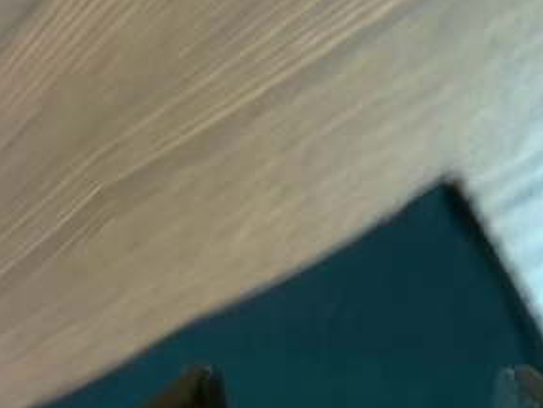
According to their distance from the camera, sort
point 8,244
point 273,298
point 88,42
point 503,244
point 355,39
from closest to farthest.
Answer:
point 503,244
point 355,39
point 273,298
point 88,42
point 8,244

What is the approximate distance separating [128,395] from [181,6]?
21.9 cm

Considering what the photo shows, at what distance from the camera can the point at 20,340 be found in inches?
17.20

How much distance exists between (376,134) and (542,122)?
0.238 ft

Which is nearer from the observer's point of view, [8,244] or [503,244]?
[503,244]

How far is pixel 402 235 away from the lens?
0.256 metres

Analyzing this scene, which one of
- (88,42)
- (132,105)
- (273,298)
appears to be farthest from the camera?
(88,42)

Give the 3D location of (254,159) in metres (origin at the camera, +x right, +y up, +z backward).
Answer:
(-0.007, 0.023, -0.312)

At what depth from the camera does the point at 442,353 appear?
0.797 feet

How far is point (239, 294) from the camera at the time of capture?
31.5 centimetres

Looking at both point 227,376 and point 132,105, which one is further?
point 132,105

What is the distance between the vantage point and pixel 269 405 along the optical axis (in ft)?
0.980

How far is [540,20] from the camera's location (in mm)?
221

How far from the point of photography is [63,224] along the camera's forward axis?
0.411 m

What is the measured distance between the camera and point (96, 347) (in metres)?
0.385

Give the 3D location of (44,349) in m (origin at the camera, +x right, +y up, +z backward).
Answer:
(-0.140, -0.091, -0.418)

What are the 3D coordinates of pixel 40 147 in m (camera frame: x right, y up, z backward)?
(-0.151, 0.038, -0.433)

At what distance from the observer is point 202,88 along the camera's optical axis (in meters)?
0.337

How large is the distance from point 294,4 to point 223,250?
0.419ft

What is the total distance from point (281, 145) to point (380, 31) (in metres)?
0.073

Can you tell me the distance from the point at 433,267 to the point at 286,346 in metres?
0.085

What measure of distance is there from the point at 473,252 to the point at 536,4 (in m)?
0.099

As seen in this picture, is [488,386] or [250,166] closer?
[488,386]
